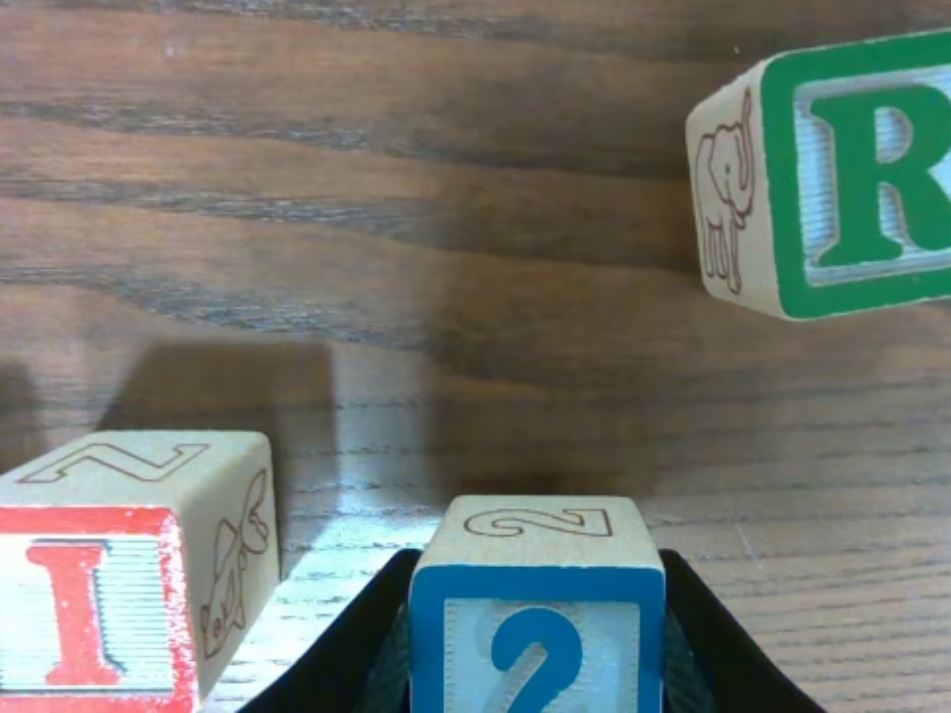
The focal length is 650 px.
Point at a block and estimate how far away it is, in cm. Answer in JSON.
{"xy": [856, 139], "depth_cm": 7.1}
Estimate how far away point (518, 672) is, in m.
0.075
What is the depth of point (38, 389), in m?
0.104
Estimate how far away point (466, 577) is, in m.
0.075
